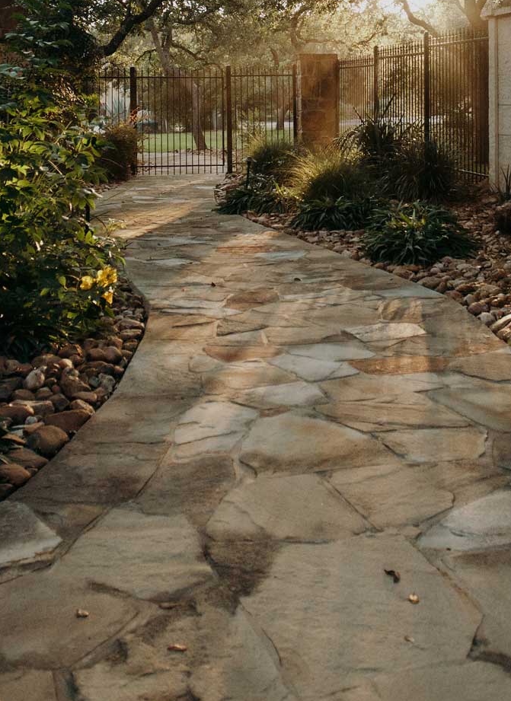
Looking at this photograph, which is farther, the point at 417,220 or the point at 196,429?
the point at 417,220

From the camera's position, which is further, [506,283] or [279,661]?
[506,283]

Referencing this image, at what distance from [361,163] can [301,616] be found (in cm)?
1023

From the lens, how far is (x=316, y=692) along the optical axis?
7.03 feet

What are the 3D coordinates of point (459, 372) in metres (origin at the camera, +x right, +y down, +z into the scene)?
(1.07, 0.12, 4.67)

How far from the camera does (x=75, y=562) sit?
2767 millimetres

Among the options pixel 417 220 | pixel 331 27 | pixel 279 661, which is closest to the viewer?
pixel 279 661

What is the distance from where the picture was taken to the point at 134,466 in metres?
3.53

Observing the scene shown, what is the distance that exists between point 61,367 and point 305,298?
92.4 inches

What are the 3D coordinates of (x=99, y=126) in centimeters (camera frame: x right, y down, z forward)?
(-89, -128, 508)

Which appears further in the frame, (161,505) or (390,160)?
(390,160)

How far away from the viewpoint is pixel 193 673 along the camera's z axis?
221cm

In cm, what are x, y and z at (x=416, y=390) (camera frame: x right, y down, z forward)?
(80, 20, 438)

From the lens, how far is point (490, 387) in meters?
4.42

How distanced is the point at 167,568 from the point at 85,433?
4.28 feet

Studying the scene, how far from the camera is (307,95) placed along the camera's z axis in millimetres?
15382

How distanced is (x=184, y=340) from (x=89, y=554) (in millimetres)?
2682

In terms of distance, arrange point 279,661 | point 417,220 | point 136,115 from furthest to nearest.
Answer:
point 136,115 > point 417,220 > point 279,661

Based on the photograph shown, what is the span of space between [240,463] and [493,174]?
836 cm

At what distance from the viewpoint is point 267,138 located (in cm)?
1447

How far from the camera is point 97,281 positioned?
5.07m

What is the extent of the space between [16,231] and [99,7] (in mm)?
16141

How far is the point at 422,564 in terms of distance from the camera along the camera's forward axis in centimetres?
272
